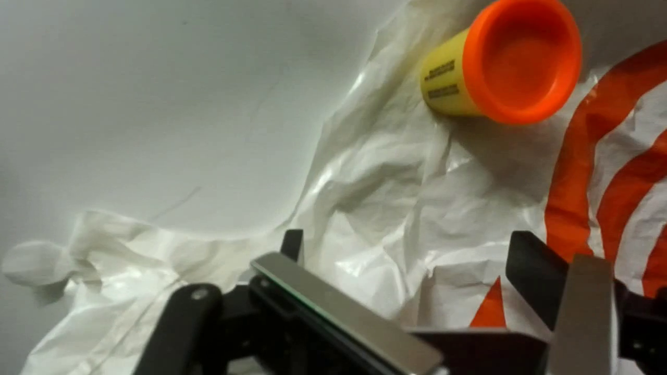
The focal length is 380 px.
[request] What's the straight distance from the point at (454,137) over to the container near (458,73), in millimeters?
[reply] About 49 millimeters.
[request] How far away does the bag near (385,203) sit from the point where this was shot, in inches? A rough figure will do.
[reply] It's roughly 8 inches from the lens.
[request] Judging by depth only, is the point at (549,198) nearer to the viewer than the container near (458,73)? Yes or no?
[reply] no
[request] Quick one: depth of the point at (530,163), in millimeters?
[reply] 199 millimeters or so.
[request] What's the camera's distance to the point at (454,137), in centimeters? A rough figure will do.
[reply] It's about 20 centimeters away.
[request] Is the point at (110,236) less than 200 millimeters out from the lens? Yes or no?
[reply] yes
